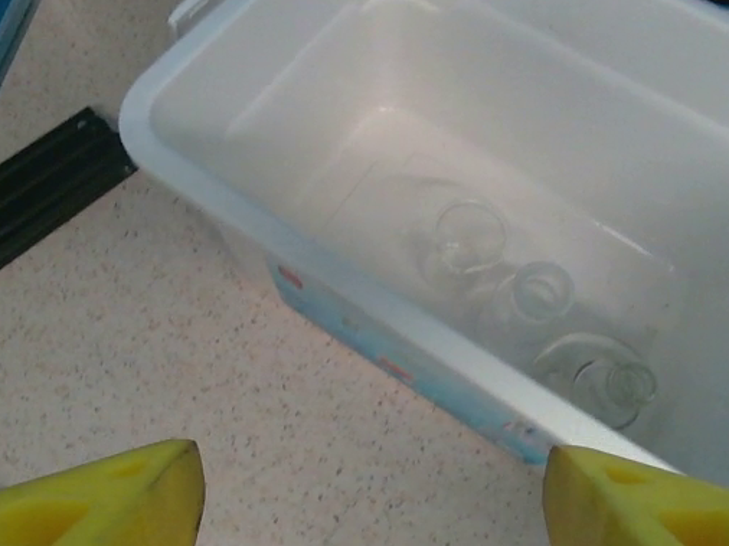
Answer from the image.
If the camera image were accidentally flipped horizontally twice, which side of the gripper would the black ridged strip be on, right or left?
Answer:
left
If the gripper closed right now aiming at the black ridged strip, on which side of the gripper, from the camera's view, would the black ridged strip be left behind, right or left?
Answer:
left
